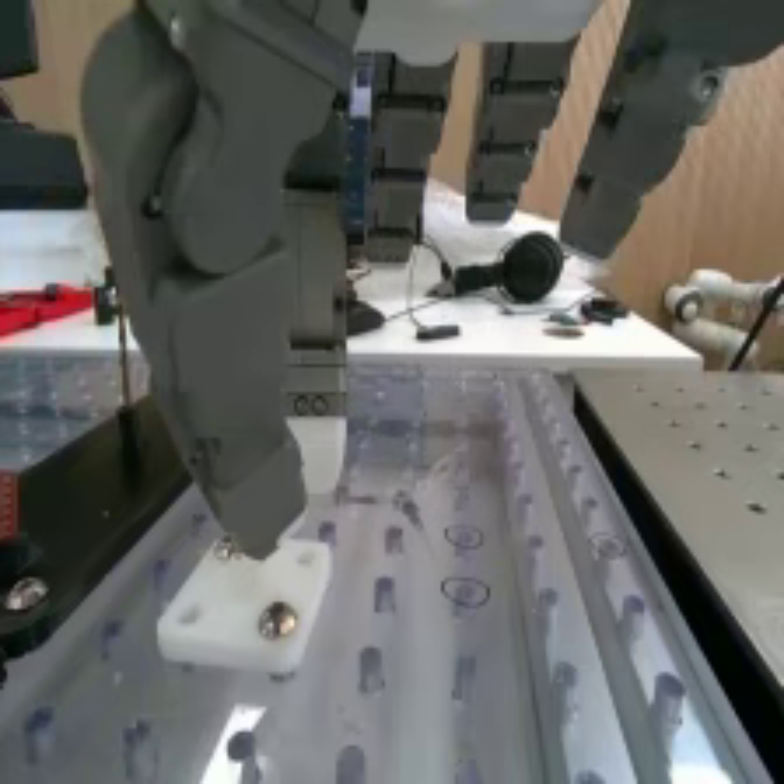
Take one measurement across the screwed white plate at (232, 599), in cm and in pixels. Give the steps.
Actual size ≈ 3.9 cm
Edge pixels: (179, 594), (315, 609)
Size in pixels = √((315 - 179)² + (609 - 594)²) = 137 px
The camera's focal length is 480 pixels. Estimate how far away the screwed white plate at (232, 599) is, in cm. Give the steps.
Distance from the camera = focal length · actual size / size in pixels = 480 · 3.9 / 137 = 13.7 cm
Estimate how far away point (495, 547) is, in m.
0.17
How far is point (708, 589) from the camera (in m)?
0.15
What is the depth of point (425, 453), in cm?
22.8
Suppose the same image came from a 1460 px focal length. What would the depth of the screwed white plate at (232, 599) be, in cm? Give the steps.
Distance from the camera = focal length · actual size / size in pixels = 1460 · 3.9 / 137 = 41.6 cm
